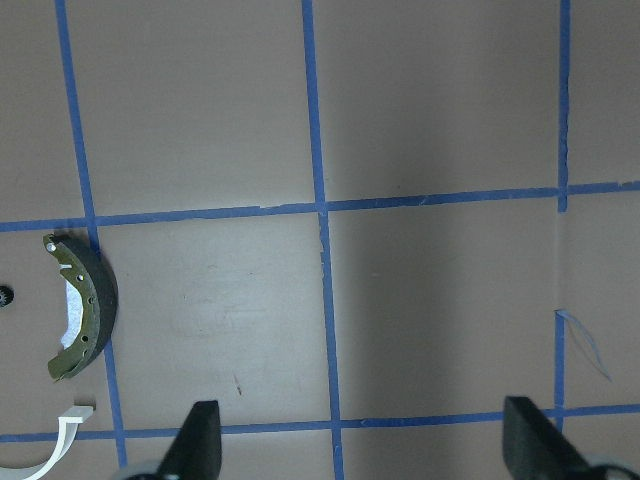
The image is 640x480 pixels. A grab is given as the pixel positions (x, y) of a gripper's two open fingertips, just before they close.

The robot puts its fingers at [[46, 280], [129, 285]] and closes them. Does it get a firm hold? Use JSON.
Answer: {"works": true}

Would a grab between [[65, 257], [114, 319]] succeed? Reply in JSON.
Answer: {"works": false, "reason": "too_narrow"}

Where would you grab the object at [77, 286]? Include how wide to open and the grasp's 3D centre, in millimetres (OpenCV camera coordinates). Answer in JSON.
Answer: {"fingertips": [[59, 306], [123, 310]], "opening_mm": 68, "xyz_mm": [-244, 70, 489]}

